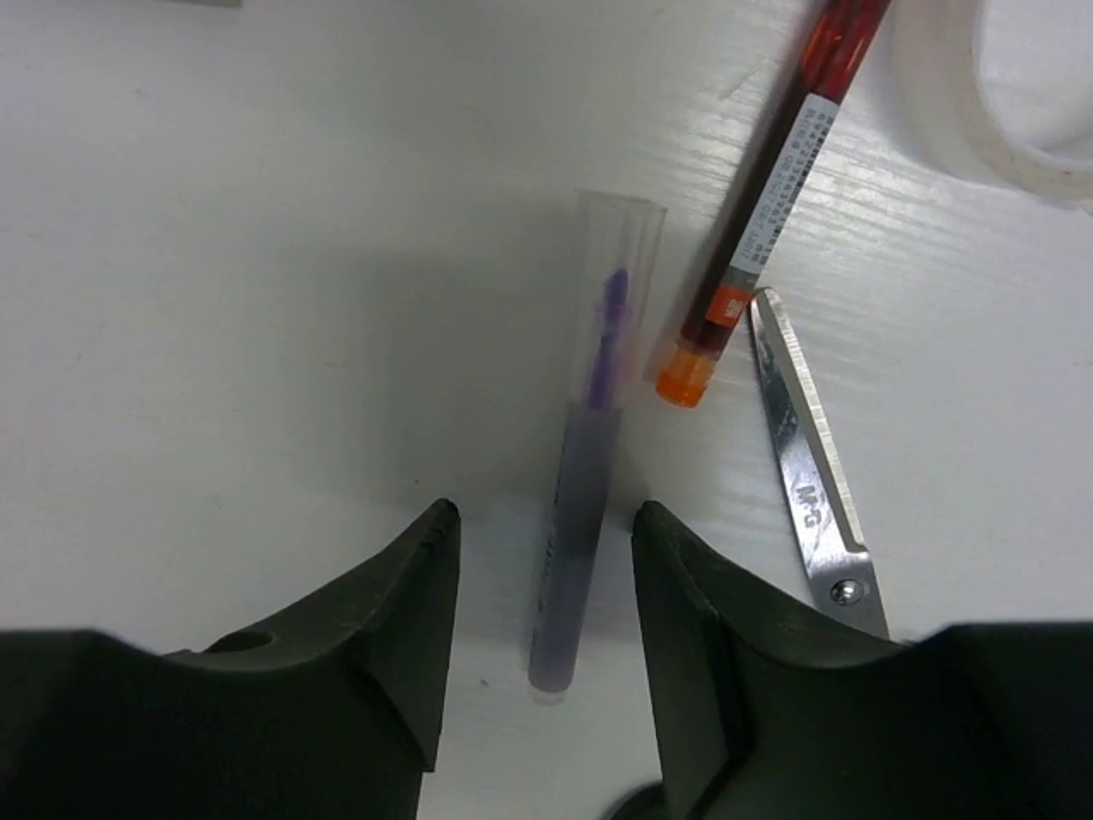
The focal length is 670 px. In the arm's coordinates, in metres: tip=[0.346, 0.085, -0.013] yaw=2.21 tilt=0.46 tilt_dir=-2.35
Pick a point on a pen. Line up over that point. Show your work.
Pen: at (841, 38)
Going straight down, the gripper lands at: (546, 518)
Offset right in the image: about 0.049 m
Offset up in the image: about 0.092 m
Image right, in the arm's axes = (cos(yaw), sin(yaw)) = (cos(2.21), sin(2.21)) = (-0.597, 0.803)
Image up, in the arm's axes = (-sin(yaw), cos(yaw)) = (-0.803, -0.597)
Move = offset right * image right + offset up * image up = 0.049 * (-0.597, 0.803) + 0.092 * (-0.803, -0.597) = (-0.103, -0.016) m
Target = tip + move = (0.346, 0.085) + (-0.103, -0.016) = (0.243, 0.069) m
Distance to move = sqrt((-0.103)^2 + (-0.016)^2) = 0.104 m
Lined up before the move (within 0.02 m)? 0.104 >= 0.02, so no
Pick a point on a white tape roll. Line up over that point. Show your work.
White tape roll: at (940, 33)
Going straight down, the gripper lands at: (546, 518)
Offset right in the image: about 0.061 m
Offset up in the image: about 0.092 m
Image right, in the arm's axes = (cos(yaw), sin(yaw)) = (cos(2.21), sin(2.21)) = (-0.597, 0.803)
Image up, in the arm's axes = (-sin(yaw), cos(yaw)) = (-0.803, -0.597)
Move = offset right * image right + offset up * image up = 0.061 * (-0.597, 0.803) + 0.092 * (-0.803, -0.597) = (-0.110, -0.006) m
Target = tip + move = (0.346, 0.085) + (-0.110, -0.006) = (0.236, 0.079) m
Distance to move = sqrt((-0.110)^2 + (-0.006)^2) = 0.110 m
Lined up before the move (within 0.02 m)? 0.110 >= 0.02, so no
